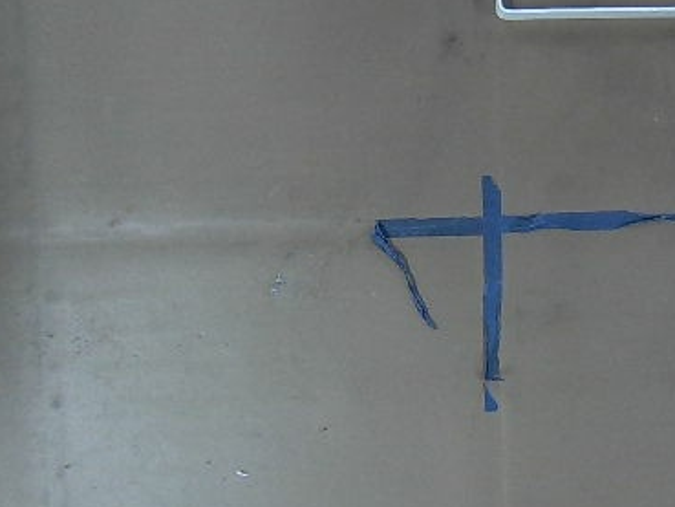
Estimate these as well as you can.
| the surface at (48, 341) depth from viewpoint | 47.8 centimeters |
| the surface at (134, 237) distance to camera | 47.4 centimeters |
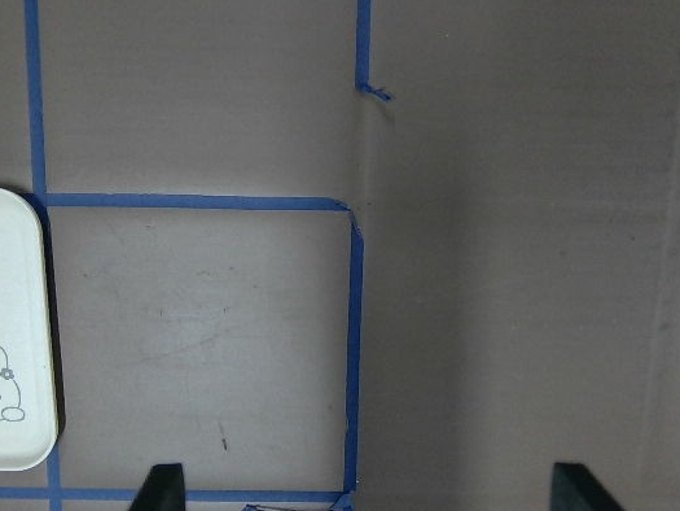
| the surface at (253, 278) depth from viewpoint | 46.1 centimeters |
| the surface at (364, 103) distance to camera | 44.4 centimeters |
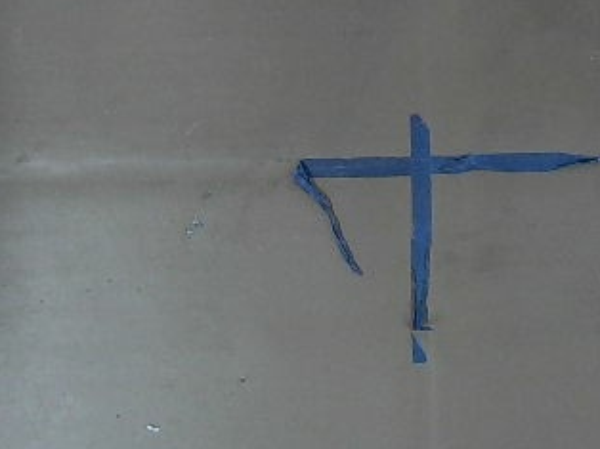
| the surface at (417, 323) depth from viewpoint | 45.8 centimeters |
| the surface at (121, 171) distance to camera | 46.0 centimeters |
